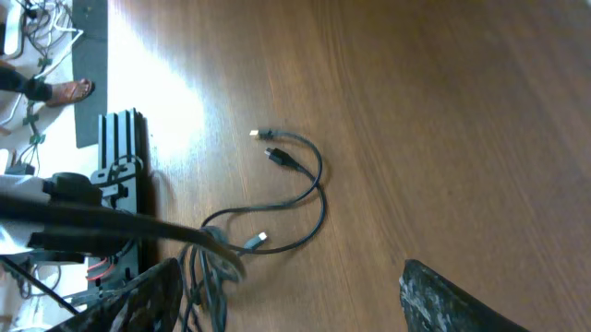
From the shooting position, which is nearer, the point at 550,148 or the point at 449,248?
the point at 449,248

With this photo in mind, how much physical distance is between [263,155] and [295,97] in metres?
0.109

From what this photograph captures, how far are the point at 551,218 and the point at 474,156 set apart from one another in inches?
4.60

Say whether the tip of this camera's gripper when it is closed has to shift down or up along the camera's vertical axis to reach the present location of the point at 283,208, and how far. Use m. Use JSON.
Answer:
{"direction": "down", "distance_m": 0.025}

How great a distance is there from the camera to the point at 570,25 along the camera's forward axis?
470 mm

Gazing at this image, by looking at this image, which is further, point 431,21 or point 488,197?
point 431,21

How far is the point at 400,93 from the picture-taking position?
1.512 ft

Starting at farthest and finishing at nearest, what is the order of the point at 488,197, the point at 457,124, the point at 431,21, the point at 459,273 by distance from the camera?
the point at 431,21, the point at 457,124, the point at 488,197, the point at 459,273

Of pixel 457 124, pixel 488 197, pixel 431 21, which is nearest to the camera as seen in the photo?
pixel 488 197

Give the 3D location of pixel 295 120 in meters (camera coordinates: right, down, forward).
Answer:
(0.003, -0.070, 0.464)

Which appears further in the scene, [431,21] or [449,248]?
[431,21]

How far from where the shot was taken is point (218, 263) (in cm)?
39.9

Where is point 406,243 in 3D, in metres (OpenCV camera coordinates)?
(0.147, 0.100, 0.385)

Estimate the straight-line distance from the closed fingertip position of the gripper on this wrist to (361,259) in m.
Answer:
0.314

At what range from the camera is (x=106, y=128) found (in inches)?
18.64

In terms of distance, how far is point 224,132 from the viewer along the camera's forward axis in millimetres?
469

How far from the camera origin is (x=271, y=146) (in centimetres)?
45.3

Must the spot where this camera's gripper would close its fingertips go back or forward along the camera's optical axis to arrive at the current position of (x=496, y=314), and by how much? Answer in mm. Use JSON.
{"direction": "back", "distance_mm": 34}

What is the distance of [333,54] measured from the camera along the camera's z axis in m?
0.499

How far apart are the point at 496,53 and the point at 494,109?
0.102 metres

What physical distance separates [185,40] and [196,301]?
1.448ft

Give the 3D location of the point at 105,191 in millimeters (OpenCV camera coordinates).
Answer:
(-263, 36, 418)

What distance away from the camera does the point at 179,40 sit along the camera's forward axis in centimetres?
54.6

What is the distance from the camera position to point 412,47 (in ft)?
1.600

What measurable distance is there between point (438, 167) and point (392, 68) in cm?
17.5

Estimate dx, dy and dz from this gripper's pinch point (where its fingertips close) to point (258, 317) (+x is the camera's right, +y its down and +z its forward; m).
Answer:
(-0.043, 0.156, 0.278)

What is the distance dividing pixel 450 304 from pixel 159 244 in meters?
0.422
